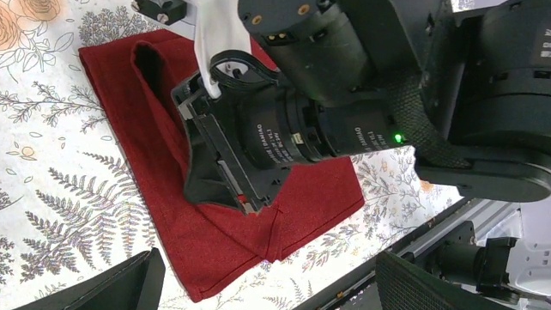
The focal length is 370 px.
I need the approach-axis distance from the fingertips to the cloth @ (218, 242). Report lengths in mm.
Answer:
132 mm.
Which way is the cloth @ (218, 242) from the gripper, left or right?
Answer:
I'm going with left.
